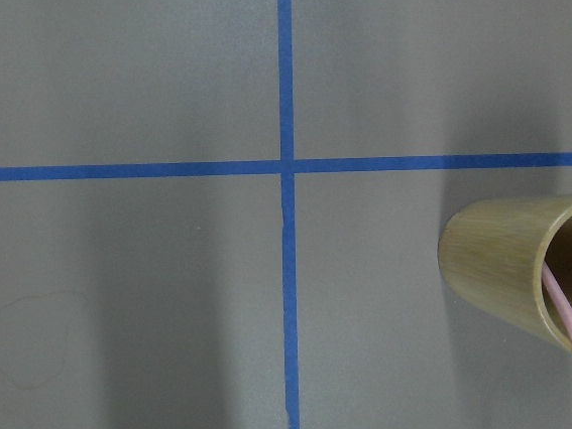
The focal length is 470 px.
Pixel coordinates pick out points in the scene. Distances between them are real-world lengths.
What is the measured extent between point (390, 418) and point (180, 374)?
0.160 m

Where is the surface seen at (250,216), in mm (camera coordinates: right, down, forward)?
(-26, 1, 344)

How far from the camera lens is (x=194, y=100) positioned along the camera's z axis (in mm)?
343

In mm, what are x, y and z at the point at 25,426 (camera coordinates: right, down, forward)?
(-196, 160, 344)

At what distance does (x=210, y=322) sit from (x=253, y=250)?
6.3 cm

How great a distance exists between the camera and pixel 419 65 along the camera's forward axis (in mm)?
344

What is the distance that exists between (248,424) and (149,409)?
2.94 inches

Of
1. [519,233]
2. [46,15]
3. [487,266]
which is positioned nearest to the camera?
[519,233]

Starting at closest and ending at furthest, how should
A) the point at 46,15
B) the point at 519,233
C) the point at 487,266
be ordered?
1. the point at 519,233
2. the point at 487,266
3. the point at 46,15

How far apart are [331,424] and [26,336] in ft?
0.777

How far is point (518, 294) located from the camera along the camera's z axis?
0.765ft

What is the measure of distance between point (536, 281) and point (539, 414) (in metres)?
0.187

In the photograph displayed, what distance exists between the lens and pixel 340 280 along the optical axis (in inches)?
13.57

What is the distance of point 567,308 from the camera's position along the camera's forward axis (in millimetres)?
232

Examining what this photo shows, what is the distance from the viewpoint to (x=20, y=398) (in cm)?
34.4

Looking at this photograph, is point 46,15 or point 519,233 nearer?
point 519,233

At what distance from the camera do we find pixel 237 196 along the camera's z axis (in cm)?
34.4

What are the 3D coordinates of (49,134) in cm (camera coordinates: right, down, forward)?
(-17.5, -6.0, 34.2)

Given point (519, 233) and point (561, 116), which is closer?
point (519, 233)

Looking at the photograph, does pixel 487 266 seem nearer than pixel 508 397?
Yes

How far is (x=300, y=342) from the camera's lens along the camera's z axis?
0.345 metres

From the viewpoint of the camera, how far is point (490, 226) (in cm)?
27.6

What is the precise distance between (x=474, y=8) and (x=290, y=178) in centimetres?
18.3
